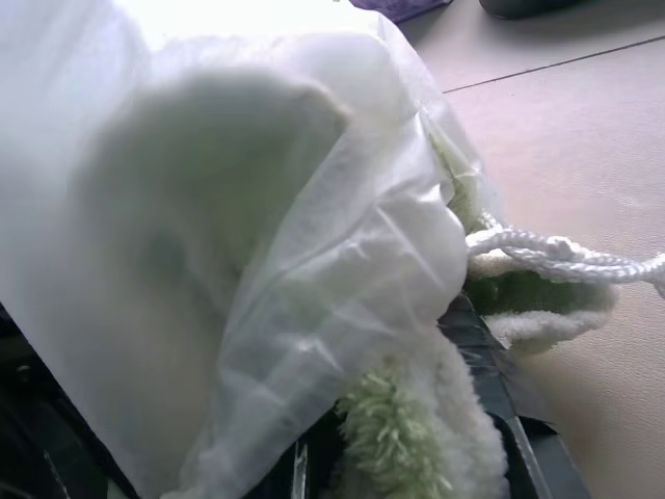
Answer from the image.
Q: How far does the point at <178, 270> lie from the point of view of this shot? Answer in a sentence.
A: The point at <178, 270> sits about 0.076 meters away.
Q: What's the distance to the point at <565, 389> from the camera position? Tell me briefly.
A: Maybe 0.108 meters.
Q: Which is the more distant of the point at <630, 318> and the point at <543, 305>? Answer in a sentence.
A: The point at <630, 318> is more distant.
